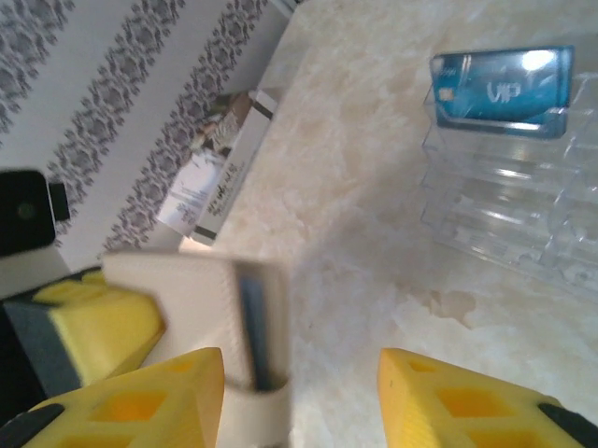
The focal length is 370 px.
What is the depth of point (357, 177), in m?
0.436
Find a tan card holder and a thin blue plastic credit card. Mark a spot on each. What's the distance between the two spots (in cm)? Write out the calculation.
Tan card holder: at (193, 288), depth ≈ 12.8 cm
Thin blue plastic credit card: at (511, 92), depth ≈ 23.3 cm
Offset across the image ≈ 20.3 cm
Depth offset = 23.3 - 12.8 = 10.5 cm
Straight-line distance = √(offset across the image² + depth offset²) = √(20.3² + 10.5²) = 22.9 cm
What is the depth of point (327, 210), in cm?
45.0
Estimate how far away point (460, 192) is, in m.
0.337
